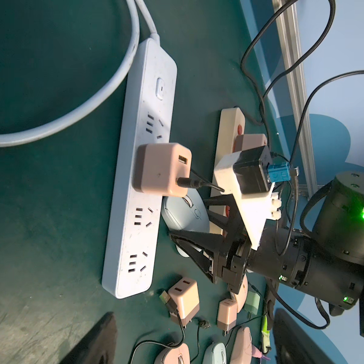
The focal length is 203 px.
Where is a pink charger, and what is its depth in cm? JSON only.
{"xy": [161, 168], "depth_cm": 17.0}
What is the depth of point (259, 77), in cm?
47.2
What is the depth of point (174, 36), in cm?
24.6
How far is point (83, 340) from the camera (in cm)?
7.4
